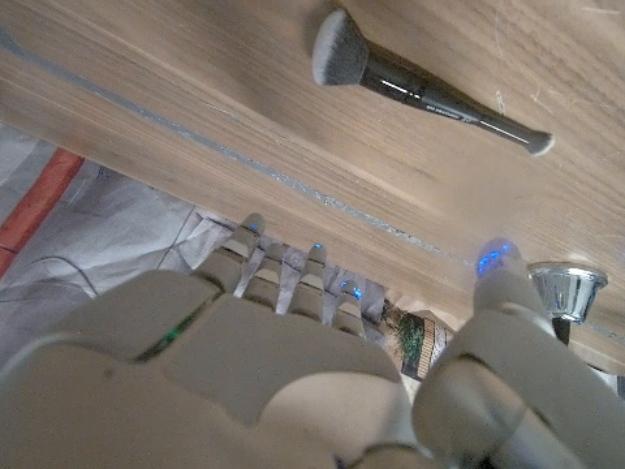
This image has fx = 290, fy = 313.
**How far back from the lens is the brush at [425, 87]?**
approx. 16.7 cm

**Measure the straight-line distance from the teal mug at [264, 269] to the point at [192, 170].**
not in this picture

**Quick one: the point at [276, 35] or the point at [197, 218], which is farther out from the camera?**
the point at [197, 218]

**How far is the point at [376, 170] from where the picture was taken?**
approx. 26.8 cm

